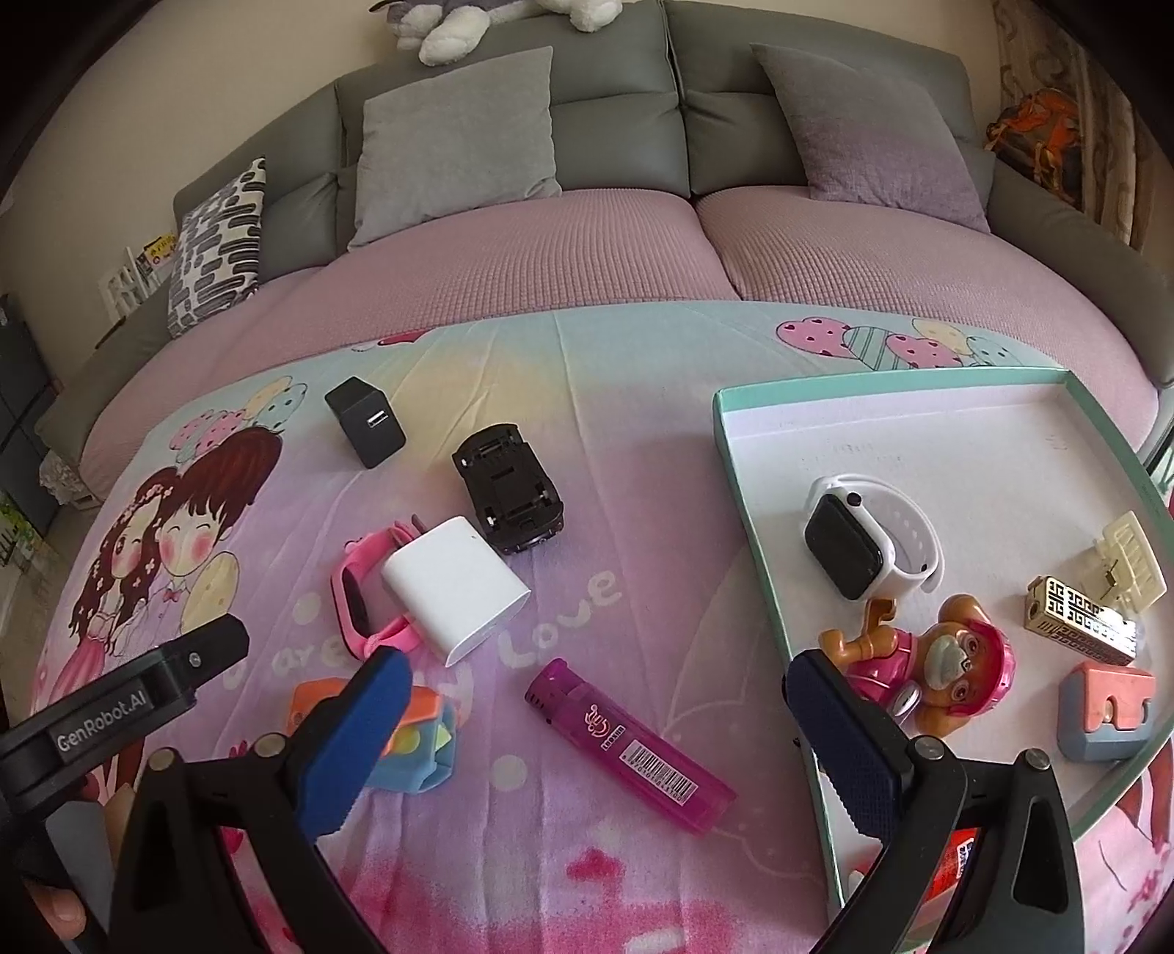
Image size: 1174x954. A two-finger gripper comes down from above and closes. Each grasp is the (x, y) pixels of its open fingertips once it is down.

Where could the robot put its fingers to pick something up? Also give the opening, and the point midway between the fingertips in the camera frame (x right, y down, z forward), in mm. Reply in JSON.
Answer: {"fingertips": [[524, 680], [740, 811]], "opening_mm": 90, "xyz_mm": [10, 77, 138]}

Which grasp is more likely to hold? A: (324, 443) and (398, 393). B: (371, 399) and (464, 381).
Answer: A

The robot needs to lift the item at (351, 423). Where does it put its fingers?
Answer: [[337, 449], [399, 404]]

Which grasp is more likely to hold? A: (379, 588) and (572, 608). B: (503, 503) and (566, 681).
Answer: A

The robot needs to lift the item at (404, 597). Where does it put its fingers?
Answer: [[384, 625], [550, 569]]

